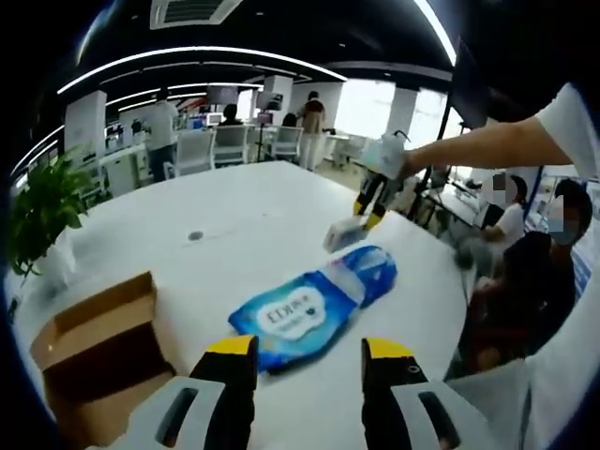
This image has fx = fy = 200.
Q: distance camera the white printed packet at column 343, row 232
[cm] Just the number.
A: 37.3
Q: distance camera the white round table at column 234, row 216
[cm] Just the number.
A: 55.6
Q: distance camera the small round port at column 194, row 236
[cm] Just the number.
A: 45.0
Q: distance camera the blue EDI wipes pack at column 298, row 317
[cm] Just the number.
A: 27.8
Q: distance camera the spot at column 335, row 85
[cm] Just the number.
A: 443.6
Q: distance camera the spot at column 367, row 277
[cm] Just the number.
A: 35.9
